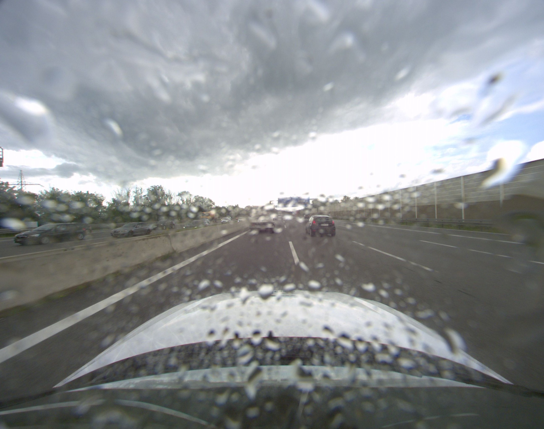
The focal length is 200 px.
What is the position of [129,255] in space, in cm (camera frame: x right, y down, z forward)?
(-433, 124, 603)

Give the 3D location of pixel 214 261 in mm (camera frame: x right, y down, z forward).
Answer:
(-2070, 1619, 6878)

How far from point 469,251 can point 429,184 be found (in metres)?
25.5

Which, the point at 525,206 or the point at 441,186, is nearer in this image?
the point at 525,206

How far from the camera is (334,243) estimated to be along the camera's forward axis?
10.6 metres

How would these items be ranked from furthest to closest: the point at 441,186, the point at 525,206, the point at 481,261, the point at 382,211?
the point at 382,211 > the point at 441,186 > the point at 525,206 > the point at 481,261

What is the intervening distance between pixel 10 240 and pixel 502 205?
4609 centimetres

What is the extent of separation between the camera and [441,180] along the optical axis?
2648cm

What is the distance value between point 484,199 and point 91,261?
30582mm

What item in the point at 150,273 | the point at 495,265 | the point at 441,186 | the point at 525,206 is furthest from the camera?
the point at 441,186

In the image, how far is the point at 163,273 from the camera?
216 inches

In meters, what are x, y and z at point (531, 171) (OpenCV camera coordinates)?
(21.32, -3.46, 16.98)

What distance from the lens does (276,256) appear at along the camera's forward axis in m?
7.43

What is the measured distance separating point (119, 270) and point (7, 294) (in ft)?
7.08

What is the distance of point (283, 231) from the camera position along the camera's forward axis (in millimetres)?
18425

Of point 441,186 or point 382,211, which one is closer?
point 441,186

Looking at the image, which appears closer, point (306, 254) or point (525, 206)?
point (306, 254)

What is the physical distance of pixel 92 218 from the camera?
206 ft

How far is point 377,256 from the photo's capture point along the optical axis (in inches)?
290

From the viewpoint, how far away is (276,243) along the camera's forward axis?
1110 cm

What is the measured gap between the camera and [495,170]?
19.8 meters

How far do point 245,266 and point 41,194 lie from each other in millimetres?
91677

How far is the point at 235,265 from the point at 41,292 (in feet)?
13.1
